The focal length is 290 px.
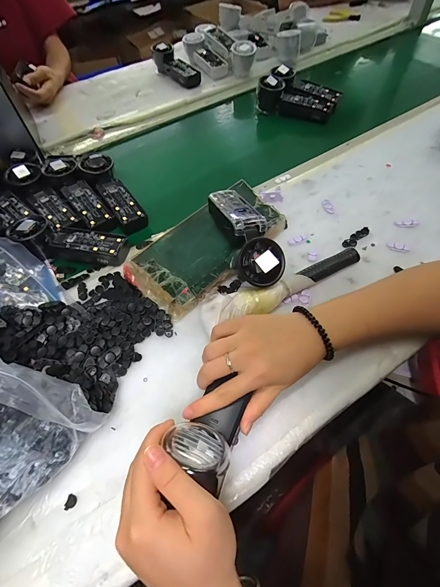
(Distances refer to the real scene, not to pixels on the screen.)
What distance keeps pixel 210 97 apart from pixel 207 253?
53.4cm

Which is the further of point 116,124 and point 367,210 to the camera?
point 116,124

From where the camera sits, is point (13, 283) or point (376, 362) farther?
point (13, 283)

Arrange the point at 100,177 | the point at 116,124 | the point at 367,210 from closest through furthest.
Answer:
1. the point at 367,210
2. the point at 100,177
3. the point at 116,124

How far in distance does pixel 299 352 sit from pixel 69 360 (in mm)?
252

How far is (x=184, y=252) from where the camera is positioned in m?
0.404

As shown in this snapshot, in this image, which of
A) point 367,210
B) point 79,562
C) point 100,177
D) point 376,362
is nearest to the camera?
point 79,562

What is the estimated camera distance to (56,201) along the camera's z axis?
1.613ft

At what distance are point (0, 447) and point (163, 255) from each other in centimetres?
26.0

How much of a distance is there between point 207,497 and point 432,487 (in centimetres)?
23.5

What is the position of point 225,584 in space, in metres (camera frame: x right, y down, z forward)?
(0.004, 0.189, 0.190)

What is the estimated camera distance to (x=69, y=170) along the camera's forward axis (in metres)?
0.511

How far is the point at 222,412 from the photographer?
0.904 ft

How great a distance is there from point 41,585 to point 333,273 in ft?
1.394

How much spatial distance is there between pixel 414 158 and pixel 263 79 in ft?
1.161

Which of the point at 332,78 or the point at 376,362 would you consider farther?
the point at 332,78

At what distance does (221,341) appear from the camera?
288mm

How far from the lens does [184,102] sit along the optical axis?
69.4 cm

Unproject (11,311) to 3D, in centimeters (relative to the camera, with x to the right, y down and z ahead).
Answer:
(-25.7, 2.2, 36.1)

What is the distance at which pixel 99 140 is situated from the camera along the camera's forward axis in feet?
2.100

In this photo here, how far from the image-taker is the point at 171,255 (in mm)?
399

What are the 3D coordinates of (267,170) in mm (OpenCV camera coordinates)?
(124, -319, 760)

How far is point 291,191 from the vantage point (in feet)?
1.607
